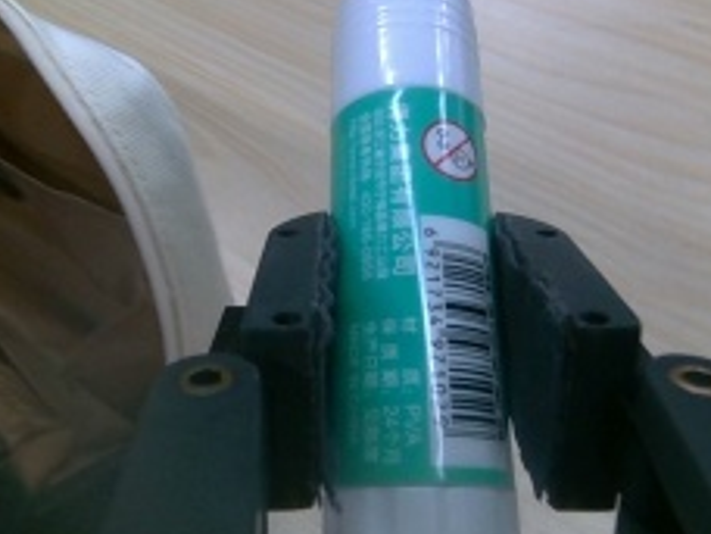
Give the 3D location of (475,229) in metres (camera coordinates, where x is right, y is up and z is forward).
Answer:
(0.017, 0.006, 0.098)

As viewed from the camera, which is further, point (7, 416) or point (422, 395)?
point (7, 416)

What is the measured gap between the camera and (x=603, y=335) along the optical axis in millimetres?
73

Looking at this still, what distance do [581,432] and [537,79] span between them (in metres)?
0.216

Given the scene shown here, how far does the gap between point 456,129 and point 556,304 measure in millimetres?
40

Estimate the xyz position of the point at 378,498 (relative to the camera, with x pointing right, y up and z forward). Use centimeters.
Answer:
(0.3, -2.7, 8.2)

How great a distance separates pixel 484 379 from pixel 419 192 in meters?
0.028

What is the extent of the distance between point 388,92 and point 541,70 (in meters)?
0.179

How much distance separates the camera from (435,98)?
0.110 metres

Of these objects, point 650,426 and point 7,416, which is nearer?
point 650,426

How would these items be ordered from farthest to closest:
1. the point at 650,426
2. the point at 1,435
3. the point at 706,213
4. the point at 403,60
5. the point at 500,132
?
1. the point at 500,132
2. the point at 706,213
3. the point at 1,435
4. the point at 403,60
5. the point at 650,426

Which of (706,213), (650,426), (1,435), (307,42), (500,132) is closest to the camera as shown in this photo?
(650,426)

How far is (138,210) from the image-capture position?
132 mm

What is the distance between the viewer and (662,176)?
230 millimetres

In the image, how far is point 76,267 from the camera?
229mm

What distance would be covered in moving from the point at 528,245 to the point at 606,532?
112 mm

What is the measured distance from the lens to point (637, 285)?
0.208 meters

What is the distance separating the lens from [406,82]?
112 mm

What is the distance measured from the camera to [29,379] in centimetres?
17.2

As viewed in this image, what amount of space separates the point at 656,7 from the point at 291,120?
0.163 metres

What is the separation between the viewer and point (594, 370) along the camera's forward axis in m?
0.074

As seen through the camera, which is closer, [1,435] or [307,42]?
[1,435]

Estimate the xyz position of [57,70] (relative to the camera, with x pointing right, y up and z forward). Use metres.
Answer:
(-0.057, 0.038, 0.127)
